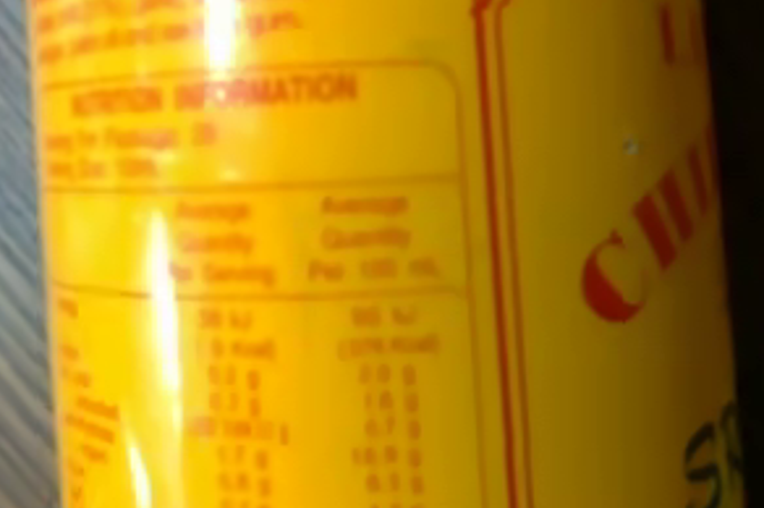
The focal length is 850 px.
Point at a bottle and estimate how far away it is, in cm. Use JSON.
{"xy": [406, 506], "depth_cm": 5.5}
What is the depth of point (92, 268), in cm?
6.0
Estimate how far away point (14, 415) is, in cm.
13.6
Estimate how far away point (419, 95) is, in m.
0.05
